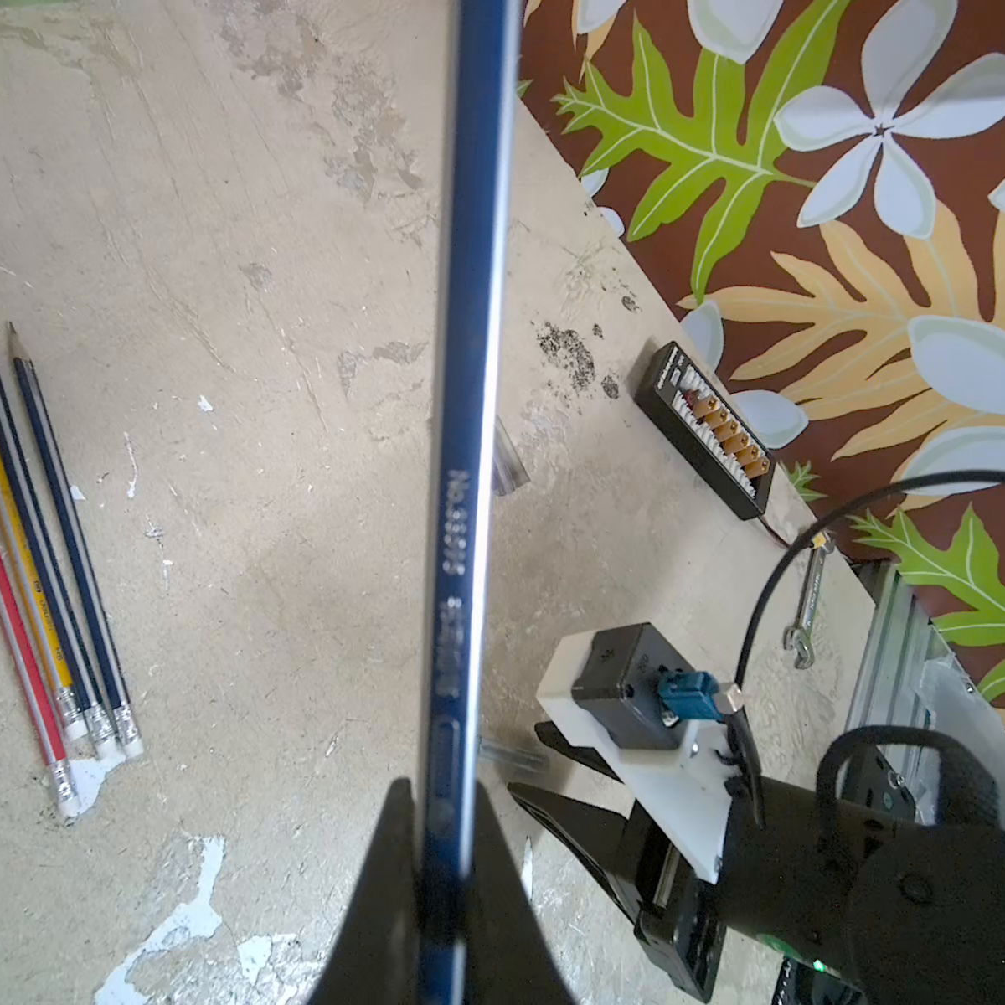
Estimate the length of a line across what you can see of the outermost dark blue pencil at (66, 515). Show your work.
Actual size ≈ 18.5 cm
Opposite edges: (14, 331), (134, 755)
Size in the image = √((134 − 14)² + (755 − 331)²) = 441 px
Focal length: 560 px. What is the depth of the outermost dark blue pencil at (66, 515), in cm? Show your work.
Depth = focal length × actual size / size in the image = 560 × 18.5 / 441 = 23.5 cm
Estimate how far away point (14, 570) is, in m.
0.230
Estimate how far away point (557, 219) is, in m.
0.486
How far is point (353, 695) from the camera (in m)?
0.282
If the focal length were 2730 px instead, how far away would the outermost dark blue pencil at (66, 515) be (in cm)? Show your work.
Depth = focal length × actual size / size in the image = 2730 × 18.5 / 441 = 114.5 cm
